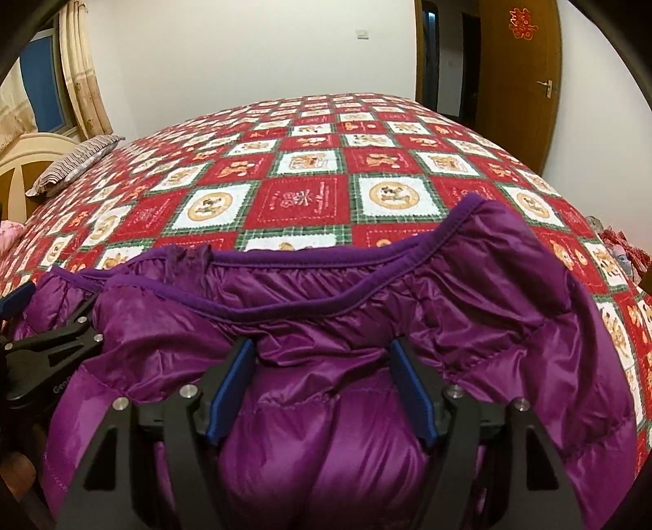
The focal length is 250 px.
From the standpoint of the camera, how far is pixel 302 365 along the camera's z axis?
0.105 m

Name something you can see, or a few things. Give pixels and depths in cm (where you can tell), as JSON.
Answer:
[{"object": "brown door", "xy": [518, 73]}, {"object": "jacket", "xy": [468, 326], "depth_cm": 10.3}]

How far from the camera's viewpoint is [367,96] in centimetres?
77.3

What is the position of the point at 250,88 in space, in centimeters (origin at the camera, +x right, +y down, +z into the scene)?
(-48.0, -136.1, 137.8)

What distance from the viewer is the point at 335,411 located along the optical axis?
86 millimetres

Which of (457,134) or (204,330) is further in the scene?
(457,134)

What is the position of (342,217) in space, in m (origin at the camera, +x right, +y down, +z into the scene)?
(0.021, -0.051, 0.206)

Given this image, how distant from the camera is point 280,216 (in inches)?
8.48

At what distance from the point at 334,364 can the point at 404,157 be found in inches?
11.75

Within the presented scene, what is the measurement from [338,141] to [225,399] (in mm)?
386

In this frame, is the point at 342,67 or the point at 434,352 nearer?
the point at 434,352

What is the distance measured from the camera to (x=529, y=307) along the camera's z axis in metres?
0.088

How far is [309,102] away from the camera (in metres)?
0.745

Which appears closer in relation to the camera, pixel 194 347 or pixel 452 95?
pixel 194 347

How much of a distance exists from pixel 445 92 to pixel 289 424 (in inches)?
167.99

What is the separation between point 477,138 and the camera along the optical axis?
1.287ft

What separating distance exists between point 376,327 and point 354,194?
158mm

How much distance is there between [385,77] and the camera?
1406 millimetres
